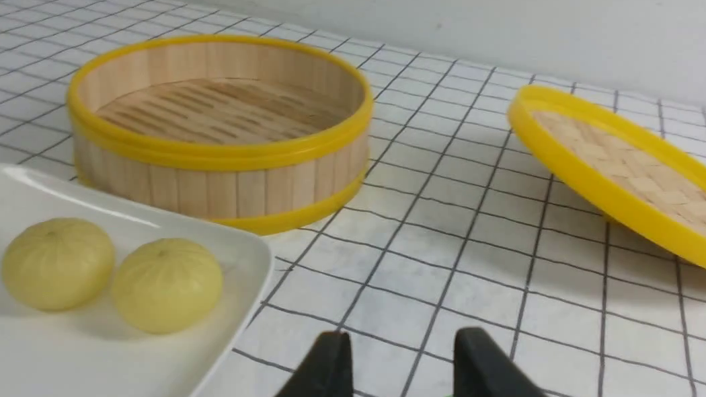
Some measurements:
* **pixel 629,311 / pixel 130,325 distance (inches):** 12
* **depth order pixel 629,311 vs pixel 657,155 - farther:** pixel 657,155
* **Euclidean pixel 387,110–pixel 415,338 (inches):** 13
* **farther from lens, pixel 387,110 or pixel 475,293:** pixel 387,110
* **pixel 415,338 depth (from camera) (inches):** 13
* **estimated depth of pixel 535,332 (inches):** 14
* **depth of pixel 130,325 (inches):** 13
